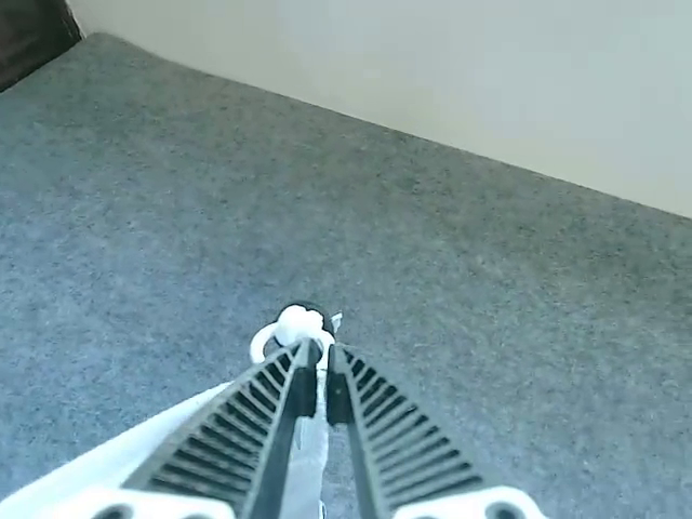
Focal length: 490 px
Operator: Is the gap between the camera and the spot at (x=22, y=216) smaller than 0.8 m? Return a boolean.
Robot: True
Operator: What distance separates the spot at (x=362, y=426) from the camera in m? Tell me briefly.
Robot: Close to 0.098 m.
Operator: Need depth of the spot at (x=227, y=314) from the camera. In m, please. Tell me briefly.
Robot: It's 0.356 m away.
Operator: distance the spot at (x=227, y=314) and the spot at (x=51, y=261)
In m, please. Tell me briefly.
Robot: About 0.152 m.
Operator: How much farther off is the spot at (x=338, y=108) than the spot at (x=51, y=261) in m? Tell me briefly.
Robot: That's about 0.100 m.
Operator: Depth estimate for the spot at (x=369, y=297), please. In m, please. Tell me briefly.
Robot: 0.363 m, roughly.
